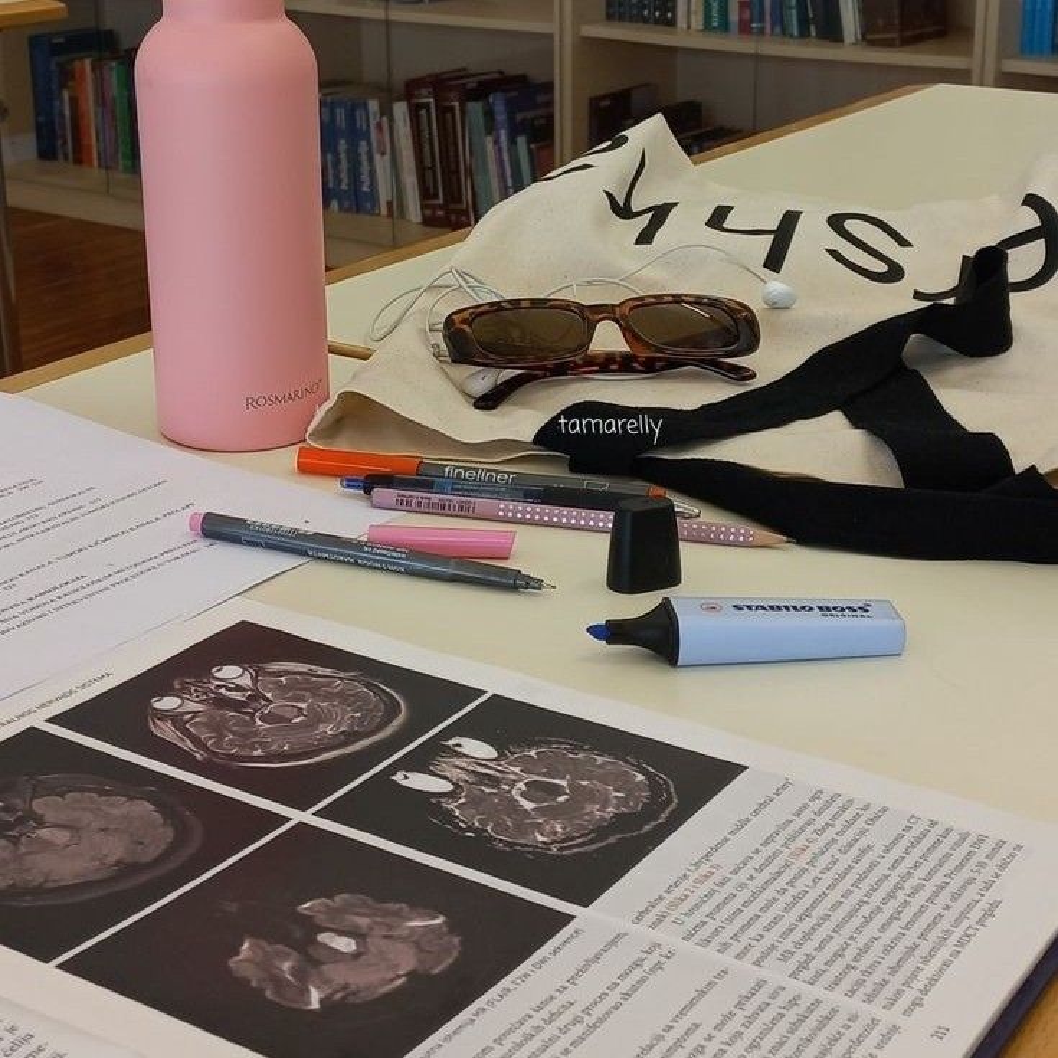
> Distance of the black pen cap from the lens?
0.933 m
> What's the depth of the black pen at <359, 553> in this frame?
0.955 m
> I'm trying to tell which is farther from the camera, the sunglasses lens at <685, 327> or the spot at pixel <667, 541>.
The sunglasses lens at <685, 327>
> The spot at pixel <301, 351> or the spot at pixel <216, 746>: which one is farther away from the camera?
The spot at pixel <301, 351>
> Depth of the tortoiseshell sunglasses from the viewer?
1.088 m
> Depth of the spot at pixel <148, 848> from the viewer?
0.785 m
